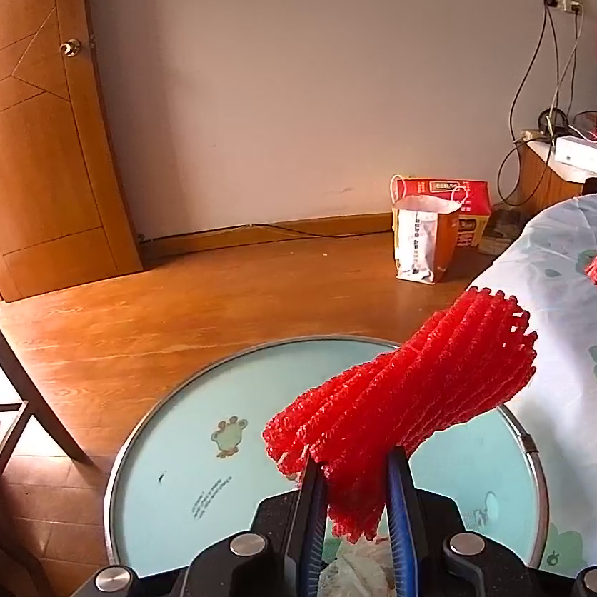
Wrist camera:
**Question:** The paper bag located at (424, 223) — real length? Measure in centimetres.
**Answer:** 29.7 cm

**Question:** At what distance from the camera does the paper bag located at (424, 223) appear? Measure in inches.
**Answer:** 52.6 in

